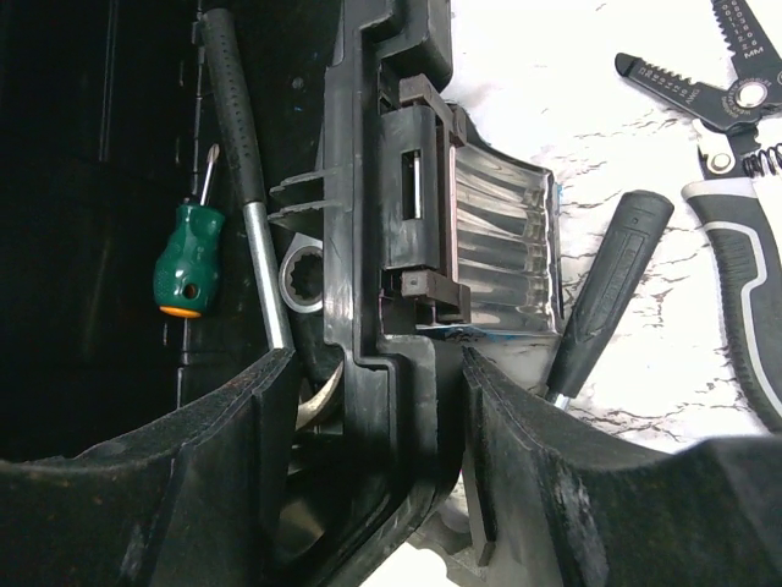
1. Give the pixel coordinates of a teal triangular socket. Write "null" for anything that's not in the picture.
null
2. Would the gripper still be short of the green screwdriver @ (187, 257) after advancing 20 cm in the direction it points? Write "null" for anything that's not in the picture.
No
